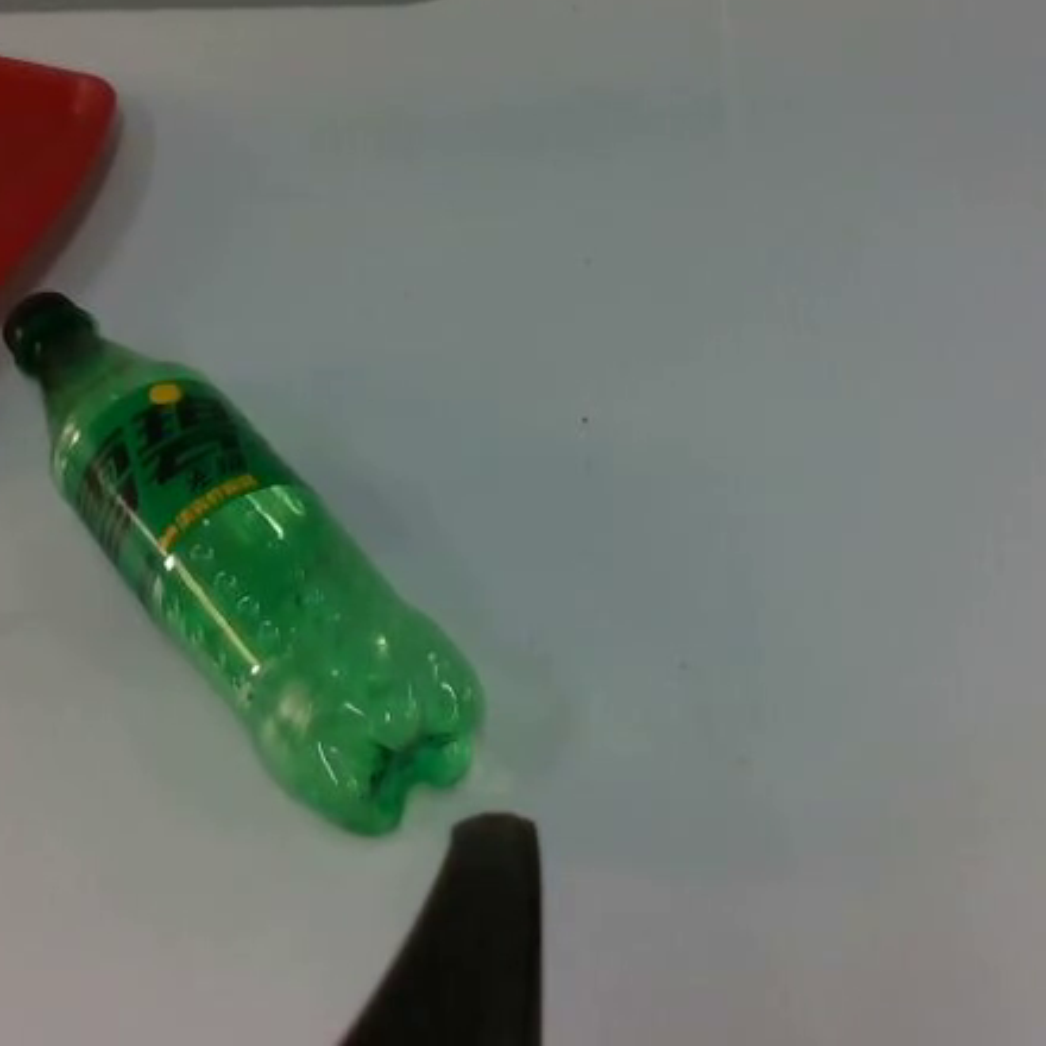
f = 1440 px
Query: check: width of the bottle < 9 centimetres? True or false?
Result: true
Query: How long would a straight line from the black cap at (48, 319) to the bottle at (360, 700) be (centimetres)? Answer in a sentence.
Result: That's roughly 20.7 centimetres.
